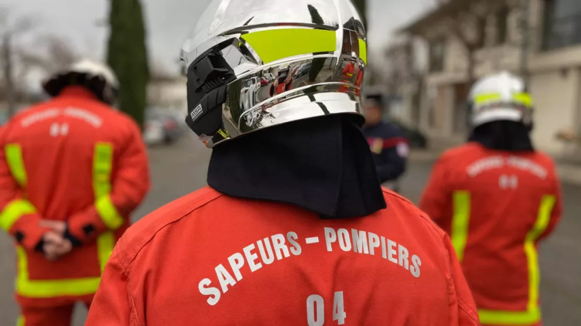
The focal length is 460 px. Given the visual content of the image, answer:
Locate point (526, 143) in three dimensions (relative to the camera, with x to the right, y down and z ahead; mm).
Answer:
(1246, -101, 2426)

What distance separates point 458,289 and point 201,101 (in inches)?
31.8

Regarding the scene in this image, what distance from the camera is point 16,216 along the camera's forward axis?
2.35 metres

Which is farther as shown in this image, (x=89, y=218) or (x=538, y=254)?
(x=538, y=254)

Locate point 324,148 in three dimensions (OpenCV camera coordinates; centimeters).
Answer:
(7, -3, 100)

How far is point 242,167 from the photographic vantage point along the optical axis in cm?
103

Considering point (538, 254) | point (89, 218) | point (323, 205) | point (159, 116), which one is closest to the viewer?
point (323, 205)

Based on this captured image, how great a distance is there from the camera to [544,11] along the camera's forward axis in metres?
17.4

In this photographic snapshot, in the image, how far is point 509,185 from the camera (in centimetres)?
239

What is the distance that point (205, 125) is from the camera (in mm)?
1122

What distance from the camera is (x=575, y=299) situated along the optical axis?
14.0ft

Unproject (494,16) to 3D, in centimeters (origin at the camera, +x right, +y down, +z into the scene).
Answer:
(815, -586, 1831)

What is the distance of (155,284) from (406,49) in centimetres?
3303

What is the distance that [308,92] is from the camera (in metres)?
1.03

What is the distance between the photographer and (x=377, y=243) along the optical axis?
1052mm

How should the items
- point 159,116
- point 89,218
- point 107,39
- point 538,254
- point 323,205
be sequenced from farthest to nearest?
point 159,116 > point 107,39 > point 538,254 > point 89,218 > point 323,205

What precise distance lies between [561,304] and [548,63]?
15288mm

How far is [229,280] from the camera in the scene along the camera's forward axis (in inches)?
37.0

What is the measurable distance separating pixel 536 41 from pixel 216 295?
19733 millimetres

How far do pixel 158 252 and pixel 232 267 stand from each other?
160 millimetres

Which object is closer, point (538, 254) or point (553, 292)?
point (553, 292)

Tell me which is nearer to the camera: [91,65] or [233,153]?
[233,153]

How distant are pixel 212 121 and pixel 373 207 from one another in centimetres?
43
